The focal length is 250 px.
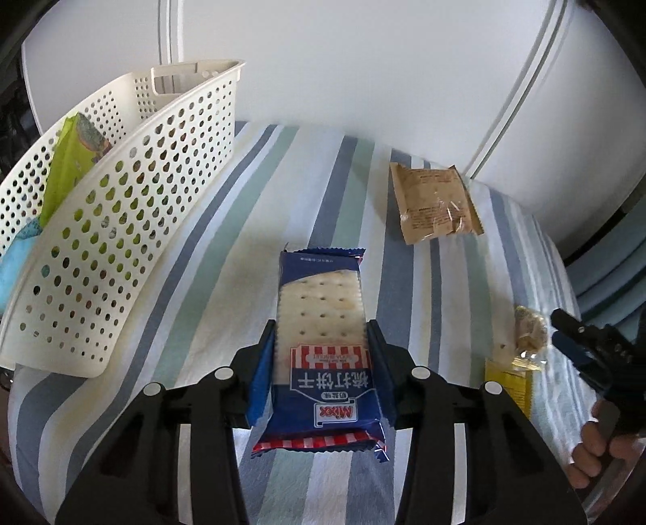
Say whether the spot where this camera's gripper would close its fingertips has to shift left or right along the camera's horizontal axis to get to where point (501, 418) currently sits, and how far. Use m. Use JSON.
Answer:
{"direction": "right", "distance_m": 0.052}

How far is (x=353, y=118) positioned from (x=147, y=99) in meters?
0.27

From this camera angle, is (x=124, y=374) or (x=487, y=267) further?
(x=487, y=267)

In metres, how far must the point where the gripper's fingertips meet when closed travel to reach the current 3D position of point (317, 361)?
0.04

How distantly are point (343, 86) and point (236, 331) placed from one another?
282mm

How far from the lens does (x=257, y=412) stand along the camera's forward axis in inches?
2.69

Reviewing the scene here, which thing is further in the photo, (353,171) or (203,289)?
(353,171)

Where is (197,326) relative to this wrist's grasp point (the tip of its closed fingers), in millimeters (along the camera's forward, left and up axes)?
(18, 82, -7)

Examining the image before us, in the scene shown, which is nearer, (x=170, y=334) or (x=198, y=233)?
(x=170, y=334)

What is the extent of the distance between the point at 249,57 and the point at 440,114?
0.805ft

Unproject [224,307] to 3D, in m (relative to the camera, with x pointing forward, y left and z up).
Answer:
(0.160, 0.065, -0.029)

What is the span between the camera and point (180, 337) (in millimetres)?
143

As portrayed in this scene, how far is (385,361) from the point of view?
84 millimetres

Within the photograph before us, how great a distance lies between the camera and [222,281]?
16.9 centimetres

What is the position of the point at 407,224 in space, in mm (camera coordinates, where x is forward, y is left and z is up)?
(213, -79, 36)

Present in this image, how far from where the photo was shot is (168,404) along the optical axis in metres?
0.06

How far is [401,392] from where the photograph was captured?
0.07 metres

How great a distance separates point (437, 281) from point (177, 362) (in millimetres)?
215

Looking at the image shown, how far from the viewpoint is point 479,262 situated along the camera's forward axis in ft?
0.76

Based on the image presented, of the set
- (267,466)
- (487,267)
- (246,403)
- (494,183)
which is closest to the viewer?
(246,403)

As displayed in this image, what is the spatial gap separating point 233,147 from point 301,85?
11.4 cm

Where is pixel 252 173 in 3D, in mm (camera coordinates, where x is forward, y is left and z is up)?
(231, 68, 91)

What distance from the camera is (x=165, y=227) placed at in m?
0.16

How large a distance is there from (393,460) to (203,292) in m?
0.18

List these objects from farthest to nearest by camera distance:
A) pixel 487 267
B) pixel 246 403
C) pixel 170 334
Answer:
pixel 487 267
pixel 170 334
pixel 246 403

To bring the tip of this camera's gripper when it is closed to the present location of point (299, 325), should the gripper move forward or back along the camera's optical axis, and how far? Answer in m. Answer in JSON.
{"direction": "back", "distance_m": 0.021}

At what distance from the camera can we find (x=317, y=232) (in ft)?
0.68
